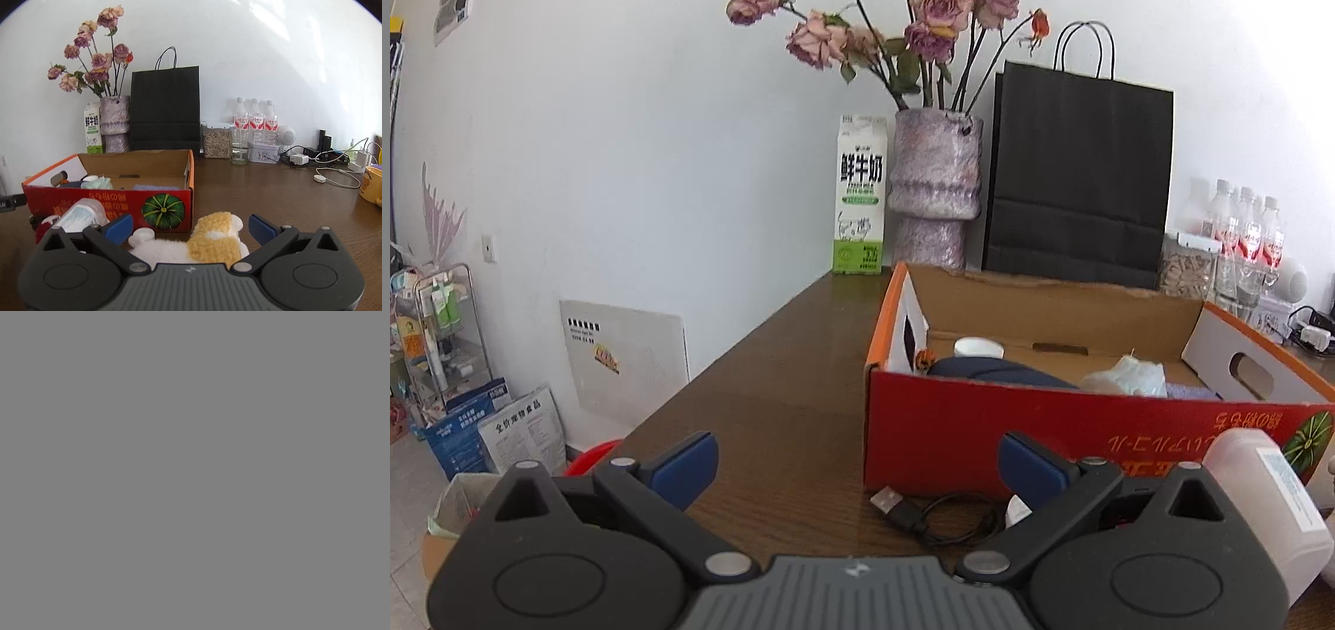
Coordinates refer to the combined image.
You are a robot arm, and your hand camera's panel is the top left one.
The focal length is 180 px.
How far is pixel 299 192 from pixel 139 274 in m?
0.42

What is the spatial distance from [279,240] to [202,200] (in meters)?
0.28

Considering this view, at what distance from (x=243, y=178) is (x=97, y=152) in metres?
0.59

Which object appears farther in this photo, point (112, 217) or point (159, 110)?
point (159, 110)

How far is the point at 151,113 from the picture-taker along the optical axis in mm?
597

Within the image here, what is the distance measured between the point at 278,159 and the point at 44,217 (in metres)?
0.69

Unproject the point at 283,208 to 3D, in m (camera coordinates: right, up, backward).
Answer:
(0.177, -0.069, -0.304)

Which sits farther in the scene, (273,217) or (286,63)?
(286,63)

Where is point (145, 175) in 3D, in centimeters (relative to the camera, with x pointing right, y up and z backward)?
(-12.1, -0.8, -45.9)

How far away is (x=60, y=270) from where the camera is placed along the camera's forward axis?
4.3cm

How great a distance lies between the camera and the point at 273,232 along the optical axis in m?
0.09

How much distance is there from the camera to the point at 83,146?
77.1 centimetres

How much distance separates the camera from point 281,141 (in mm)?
639

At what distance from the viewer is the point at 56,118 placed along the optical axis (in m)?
0.73

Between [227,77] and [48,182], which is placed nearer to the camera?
[48,182]

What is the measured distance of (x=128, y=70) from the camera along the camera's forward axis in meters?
0.64

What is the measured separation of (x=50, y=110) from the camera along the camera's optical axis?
0.71 m

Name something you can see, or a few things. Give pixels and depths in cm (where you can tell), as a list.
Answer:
- glass (239,148)
- yellow mug (371,189)
- small white round lid (143,235): 22.4 cm
- jar (216,143): 61.5 cm
